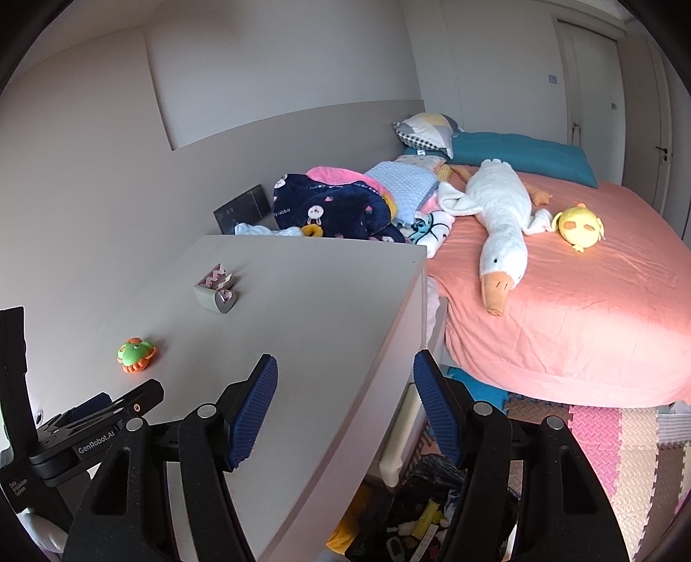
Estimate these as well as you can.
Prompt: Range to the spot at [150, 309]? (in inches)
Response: 13.7 inches

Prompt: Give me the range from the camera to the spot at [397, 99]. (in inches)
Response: 58.9 inches

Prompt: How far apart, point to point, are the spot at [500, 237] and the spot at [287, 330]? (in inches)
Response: 25.2 inches

